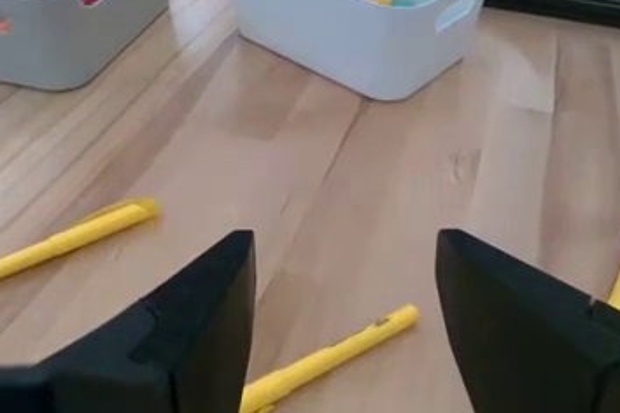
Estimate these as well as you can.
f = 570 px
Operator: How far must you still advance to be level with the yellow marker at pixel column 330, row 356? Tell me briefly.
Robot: Roughly 119 mm.
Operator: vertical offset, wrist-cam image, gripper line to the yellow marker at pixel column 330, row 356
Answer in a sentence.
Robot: Nudge it 119 mm down.
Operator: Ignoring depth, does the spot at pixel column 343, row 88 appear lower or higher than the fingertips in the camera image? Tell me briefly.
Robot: In the camera image, the spot at pixel column 343, row 88 appears higher than the fingertips.
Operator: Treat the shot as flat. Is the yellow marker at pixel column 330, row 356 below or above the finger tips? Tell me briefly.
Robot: The yellow marker at pixel column 330, row 356 appears below the finger tips in the shot.
